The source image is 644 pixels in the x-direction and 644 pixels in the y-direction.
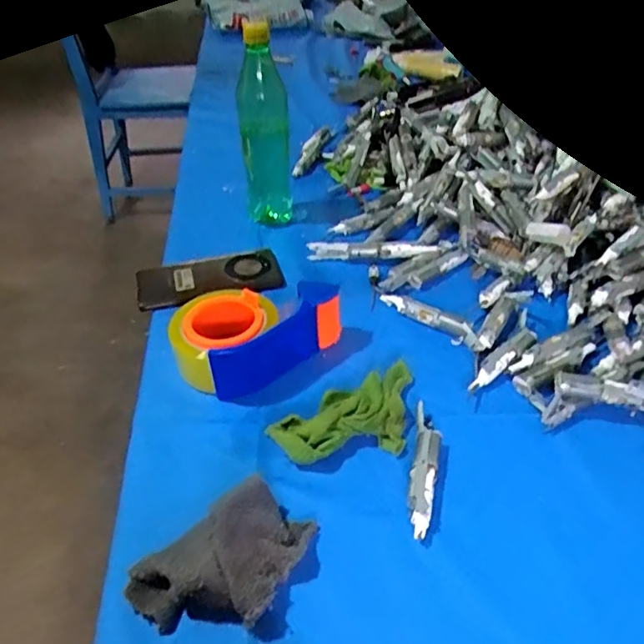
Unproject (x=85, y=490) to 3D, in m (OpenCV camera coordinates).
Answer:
(-0.503, 0.357, 1.179)

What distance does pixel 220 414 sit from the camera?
19.64 inches

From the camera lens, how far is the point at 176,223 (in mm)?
776

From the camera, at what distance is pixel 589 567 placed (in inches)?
15.68

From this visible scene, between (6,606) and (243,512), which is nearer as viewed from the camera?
(243,512)

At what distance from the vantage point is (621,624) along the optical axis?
0.375 meters

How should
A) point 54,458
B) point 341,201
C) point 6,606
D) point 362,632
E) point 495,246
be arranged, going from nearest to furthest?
point 362,632
point 495,246
point 341,201
point 6,606
point 54,458

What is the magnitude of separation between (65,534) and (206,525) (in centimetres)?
90.1

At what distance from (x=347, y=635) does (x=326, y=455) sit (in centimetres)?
13.4

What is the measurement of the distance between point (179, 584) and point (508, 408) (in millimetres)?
311

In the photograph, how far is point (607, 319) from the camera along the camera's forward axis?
0.559 m

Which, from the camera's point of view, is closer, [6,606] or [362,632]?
[362,632]

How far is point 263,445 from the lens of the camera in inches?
18.82

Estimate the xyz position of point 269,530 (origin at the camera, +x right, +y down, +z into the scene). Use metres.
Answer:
(-0.038, 0.148, 0.394)

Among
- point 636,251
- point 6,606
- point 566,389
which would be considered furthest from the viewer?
point 6,606

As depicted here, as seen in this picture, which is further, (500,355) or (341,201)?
(341,201)

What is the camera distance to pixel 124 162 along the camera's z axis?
1987mm

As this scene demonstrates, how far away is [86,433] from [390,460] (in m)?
1.038

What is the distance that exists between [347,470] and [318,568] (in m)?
0.085

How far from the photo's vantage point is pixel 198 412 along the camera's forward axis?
49.7cm

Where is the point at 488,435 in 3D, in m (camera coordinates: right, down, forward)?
(0.144, 0.099, 0.481)

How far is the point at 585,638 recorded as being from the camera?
1.205ft

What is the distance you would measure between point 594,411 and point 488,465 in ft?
0.381
